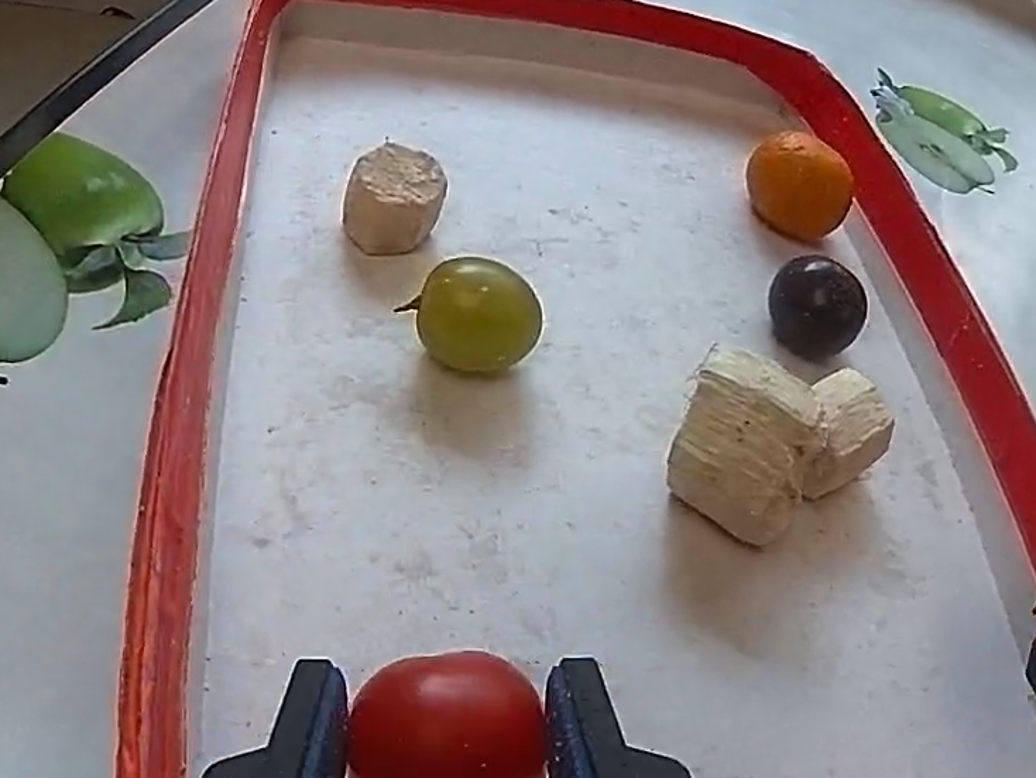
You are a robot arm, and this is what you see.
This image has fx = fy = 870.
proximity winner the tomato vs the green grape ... tomato
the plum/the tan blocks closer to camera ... tan blocks
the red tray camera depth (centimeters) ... 16.2
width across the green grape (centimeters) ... 2.8
